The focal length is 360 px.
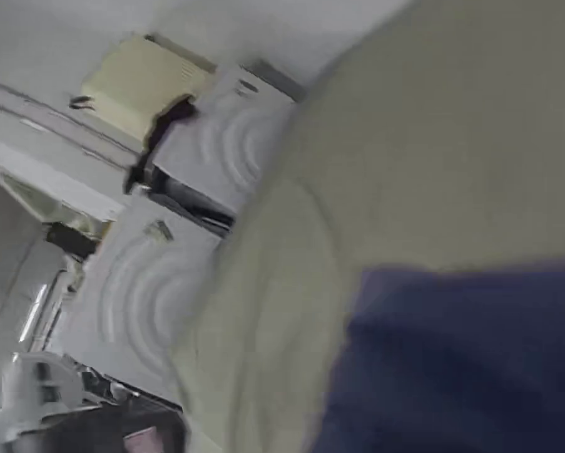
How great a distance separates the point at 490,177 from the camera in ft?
0.667

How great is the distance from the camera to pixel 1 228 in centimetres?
457.4

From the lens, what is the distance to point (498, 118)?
0.744ft

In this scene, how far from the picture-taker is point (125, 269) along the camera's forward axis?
1.030m

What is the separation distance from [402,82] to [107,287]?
0.955 m

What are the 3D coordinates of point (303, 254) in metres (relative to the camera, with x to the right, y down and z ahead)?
(0.024, 0.032, 0.412)

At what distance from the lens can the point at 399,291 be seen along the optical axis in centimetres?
22.1

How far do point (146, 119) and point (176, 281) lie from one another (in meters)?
0.718

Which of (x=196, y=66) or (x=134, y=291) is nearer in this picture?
(x=134, y=291)

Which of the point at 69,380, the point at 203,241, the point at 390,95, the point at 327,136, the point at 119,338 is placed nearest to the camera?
the point at 69,380

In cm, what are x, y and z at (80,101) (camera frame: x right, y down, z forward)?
(-88.2, -60.6, 139.8)

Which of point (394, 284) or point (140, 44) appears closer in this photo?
point (394, 284)

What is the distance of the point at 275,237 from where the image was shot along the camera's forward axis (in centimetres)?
55.8

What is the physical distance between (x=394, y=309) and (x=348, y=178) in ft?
0.749

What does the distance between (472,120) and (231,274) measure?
1.806 feet

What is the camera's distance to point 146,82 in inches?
54.99

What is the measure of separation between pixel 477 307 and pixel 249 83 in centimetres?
135.3

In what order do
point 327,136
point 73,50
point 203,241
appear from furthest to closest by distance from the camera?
1. point 73,50
2. point 203,241
3. point 327,136

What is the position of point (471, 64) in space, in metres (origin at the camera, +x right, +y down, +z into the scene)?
(0.183, -0.172, 0.307)

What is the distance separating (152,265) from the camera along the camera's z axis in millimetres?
1061

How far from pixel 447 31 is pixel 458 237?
1.250 ft

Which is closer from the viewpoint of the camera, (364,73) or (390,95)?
(390,95)

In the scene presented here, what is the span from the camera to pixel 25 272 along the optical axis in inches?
182.12
